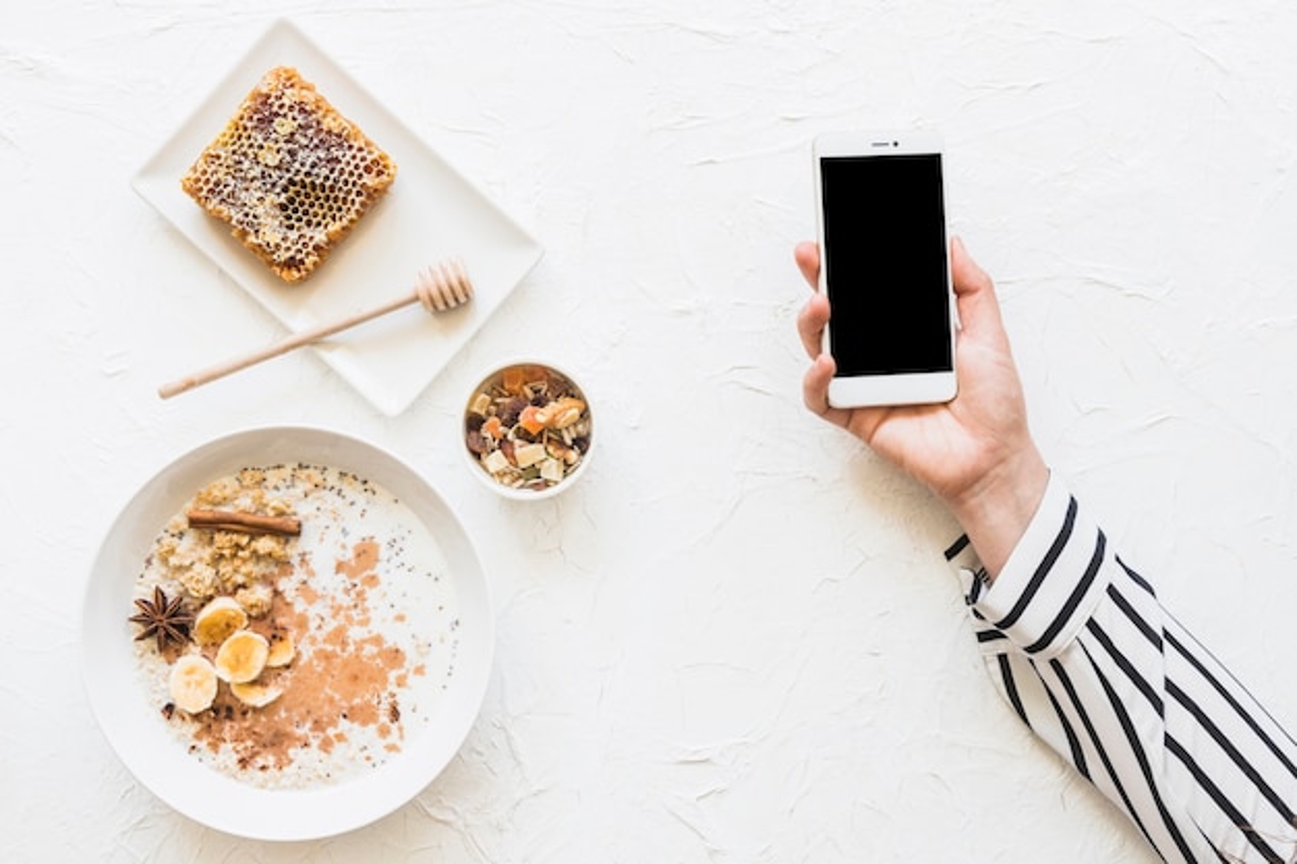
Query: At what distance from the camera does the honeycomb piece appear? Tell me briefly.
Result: Roughly 105 cm.
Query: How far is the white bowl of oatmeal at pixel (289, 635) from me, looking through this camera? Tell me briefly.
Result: Depth: 105 cm.
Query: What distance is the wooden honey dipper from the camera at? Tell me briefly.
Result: 105 cm, roughly.
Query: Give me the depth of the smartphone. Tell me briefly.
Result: Around 104 cm.
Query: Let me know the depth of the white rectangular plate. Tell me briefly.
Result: I'd say 107 cm.
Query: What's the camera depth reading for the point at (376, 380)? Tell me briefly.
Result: I'd estimate 106 cm.
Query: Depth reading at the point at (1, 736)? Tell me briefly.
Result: Depth: 106 cm.
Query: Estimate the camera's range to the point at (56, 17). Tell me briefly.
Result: About 108 cm.
